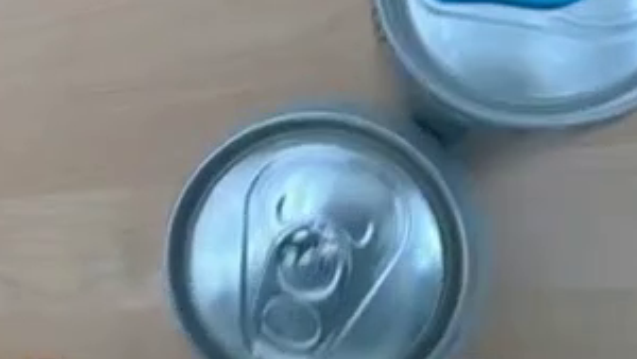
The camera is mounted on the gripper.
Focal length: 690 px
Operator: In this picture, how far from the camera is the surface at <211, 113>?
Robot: roughly 255 mm
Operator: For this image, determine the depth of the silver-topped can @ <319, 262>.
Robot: roughly 121 mm
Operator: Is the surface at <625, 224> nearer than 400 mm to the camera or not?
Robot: yes
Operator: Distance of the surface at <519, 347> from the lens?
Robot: roughly 241 mm
